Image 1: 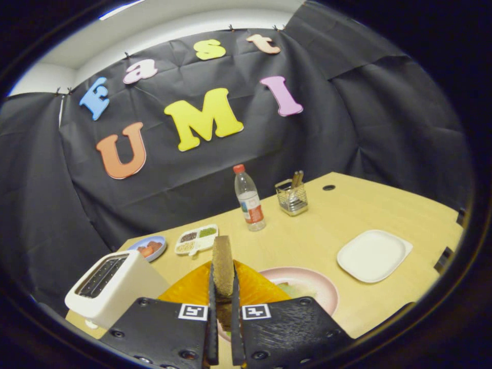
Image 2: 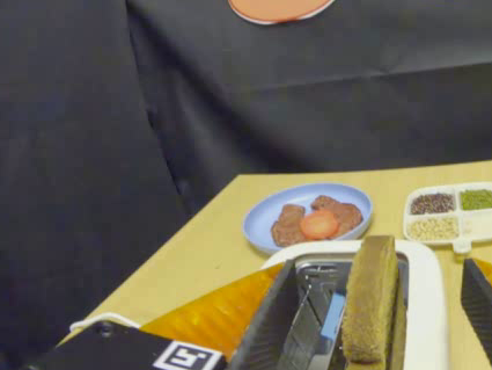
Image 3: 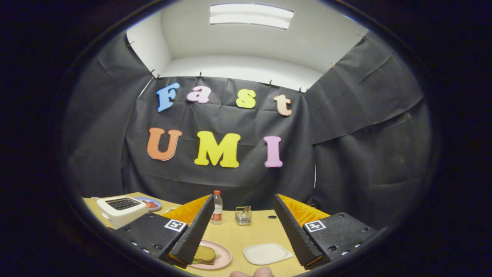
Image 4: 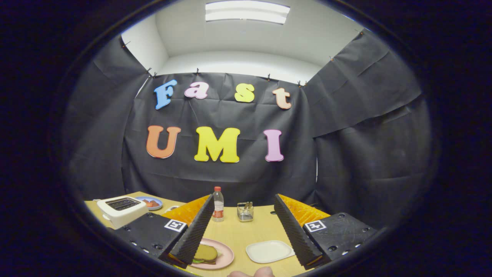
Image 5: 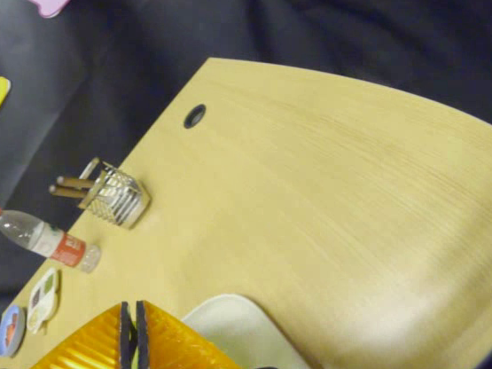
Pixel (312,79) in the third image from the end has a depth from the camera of 180 cm.
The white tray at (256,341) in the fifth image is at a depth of 20 cm.
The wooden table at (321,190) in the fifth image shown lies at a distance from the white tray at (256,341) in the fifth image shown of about 16 cm.
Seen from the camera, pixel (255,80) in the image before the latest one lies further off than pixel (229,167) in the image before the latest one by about 27 cm.
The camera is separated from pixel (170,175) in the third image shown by 79 cm.
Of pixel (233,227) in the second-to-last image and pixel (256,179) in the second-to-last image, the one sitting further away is pixel (256,179) in the second-to-last image.
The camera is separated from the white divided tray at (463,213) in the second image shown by 46 cm.
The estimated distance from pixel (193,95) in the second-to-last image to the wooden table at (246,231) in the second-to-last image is 121 cm.
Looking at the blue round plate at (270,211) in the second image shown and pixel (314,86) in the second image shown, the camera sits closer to the blue round plate at (270,211) in the second image shown.
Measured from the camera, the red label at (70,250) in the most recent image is 41 cm away.
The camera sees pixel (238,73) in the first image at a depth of 75 cm.
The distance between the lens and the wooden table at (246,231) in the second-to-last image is 40 cm.
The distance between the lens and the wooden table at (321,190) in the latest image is 27 cm.
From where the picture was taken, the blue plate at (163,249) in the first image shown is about 48 cm away.
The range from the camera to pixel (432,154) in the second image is 74 cm.
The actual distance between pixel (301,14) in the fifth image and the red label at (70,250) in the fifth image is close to 92 cm.
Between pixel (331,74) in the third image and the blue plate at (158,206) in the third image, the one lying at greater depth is pixel (331,74) in the third image.
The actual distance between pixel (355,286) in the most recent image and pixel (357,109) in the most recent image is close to 20 cm.
